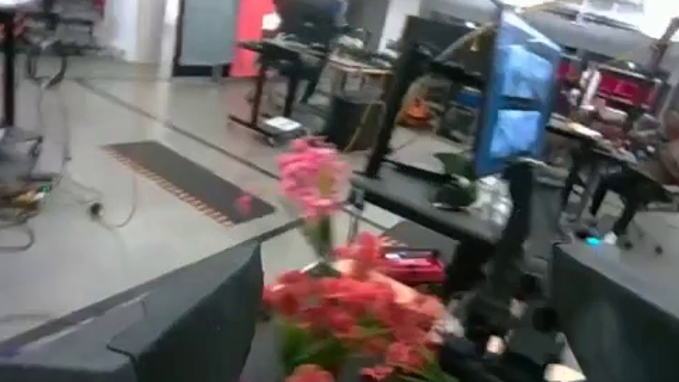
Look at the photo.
From the camera's viewpoint, the farther of pixel column 110, row 200 and the monitor near column 521, row 94 is pixel column 110, row 200.
Subtracting the depth of pixel column 455, row 224 from that of pixel column 201, row 110 gives 3.93 m.
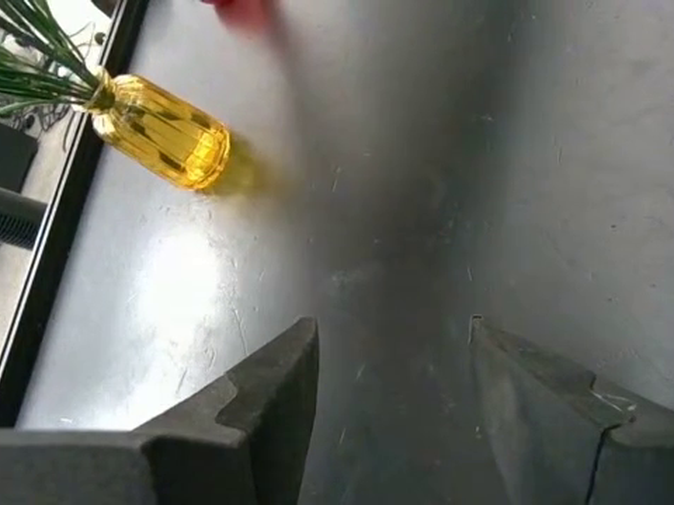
From the camera's viewpoint, the farther of pixel column 555, row 449 and the yellow vase near column 167, row 133 is the yellow vase near column 167, row 133.
Subtracting the depth of pixel column 579, row 155 from that of pixel column 344, row 38 gives 0.11 m.
